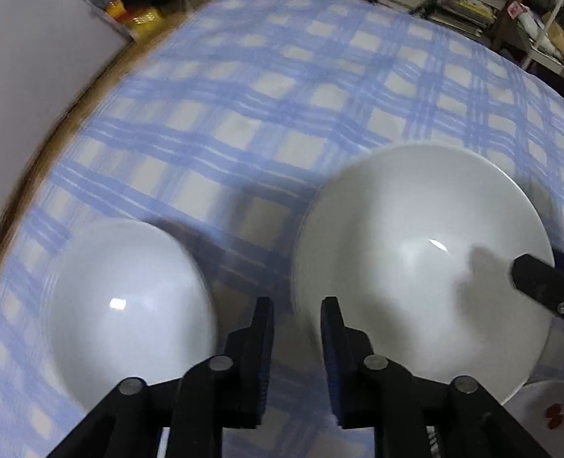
<question>What's the z-distance of the surface at (424, 327) from the camera?
1: 0.311 m
2: 0.669 m
3: 0.145 m</question>
<answer>3</answer>
<question>Roughly how much farther back than the surface at (373, 330) is the surface at (217, 154)?
1: 0.006 m
2: 0.059 m
3: 0.013 m
4: 0.027 m</question>
<answer>2</answer>
<question>which one closer to camera, the surface at (176, 345) or the surface at (191, 55)?
1: the surface at (191, 55)
2: the surface at (176, 345)</question>
<answer>2</answer>
<question>What distance separates the surface at (352, 215) from the camera?
1: 0.098 m
2: 0.146 m</question>
<answer>2</answer>
<question>Please determine how far apart the surface at (217, 154) and the surface at (169, 185) are.
1: 0.027 m
2: 0.018 m
3: 0.041 m
4: 0.061 m</question>
<answer>3</answer>
<question>Measure the surface at (191, 55) to the surface at (424, 327), straight line.
1: 0.156 m
2: 0.318 m
3: 0.076 m
4: 0.037 m</question>
<answer>2</answer>
<question>Determine whether the surface at (169, 185) is positioned at a distance of less than 0.09 m from the camera.
1: Yes
2: No</question>
<answer>2</answer>
<question>how far apart the surface at (352, 215) and the surface at (176, 345)
1: 0.084 m
2: 0.129 m
3: 0.055 m</question>
<answer>2</answer>
